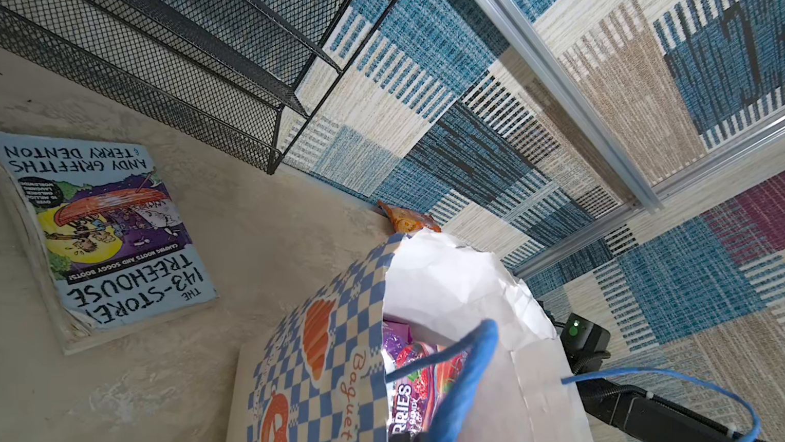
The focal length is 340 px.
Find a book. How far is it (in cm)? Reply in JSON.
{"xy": [119, 270], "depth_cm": 32.9}
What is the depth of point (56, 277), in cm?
28.6
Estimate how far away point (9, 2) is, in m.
0.353
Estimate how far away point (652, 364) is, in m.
0.760
